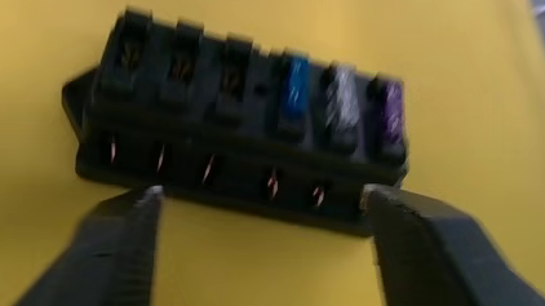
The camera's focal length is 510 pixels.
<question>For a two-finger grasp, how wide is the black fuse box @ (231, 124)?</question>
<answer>4.9 cm</answer>
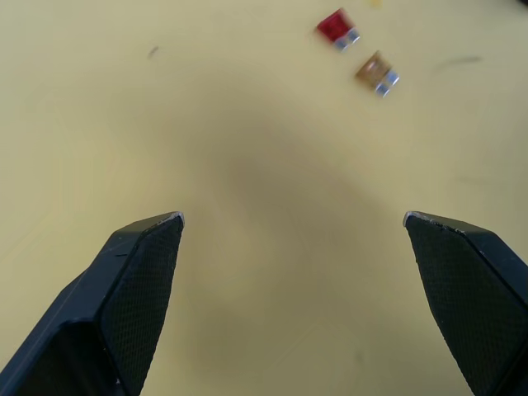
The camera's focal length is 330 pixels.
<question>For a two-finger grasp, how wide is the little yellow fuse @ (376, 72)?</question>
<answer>1.9 cm</answer>
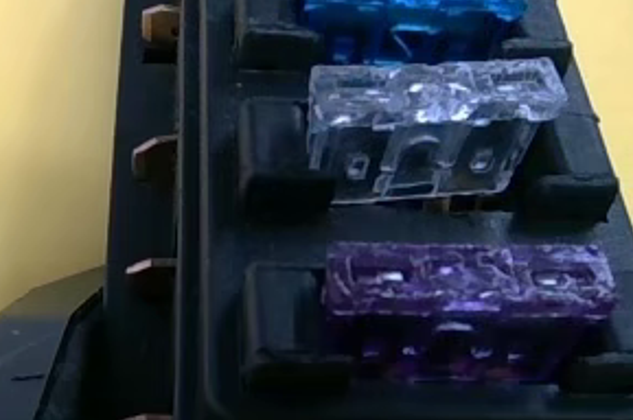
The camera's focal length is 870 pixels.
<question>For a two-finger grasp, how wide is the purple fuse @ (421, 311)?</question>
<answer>1.0 cm</answer>
